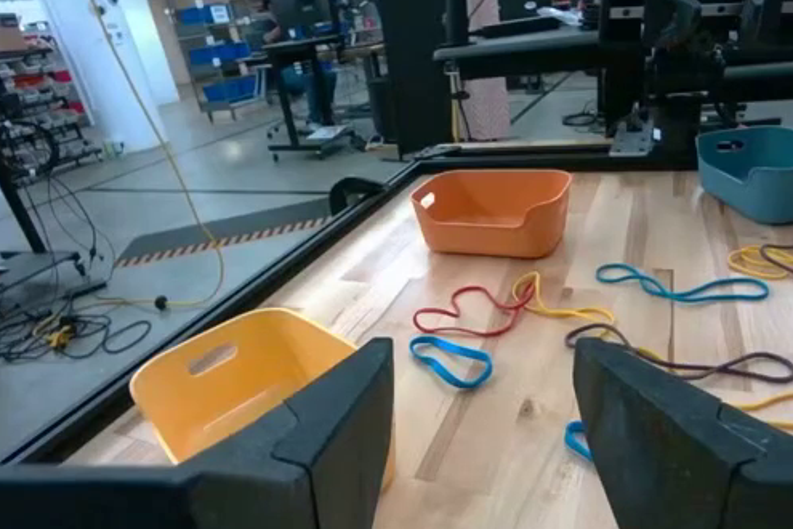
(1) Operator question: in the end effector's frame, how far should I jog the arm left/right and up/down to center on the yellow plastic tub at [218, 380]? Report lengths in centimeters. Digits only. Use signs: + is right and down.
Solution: [-15.7, 13.2]
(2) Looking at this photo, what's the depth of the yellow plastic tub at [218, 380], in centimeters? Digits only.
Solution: 34.3
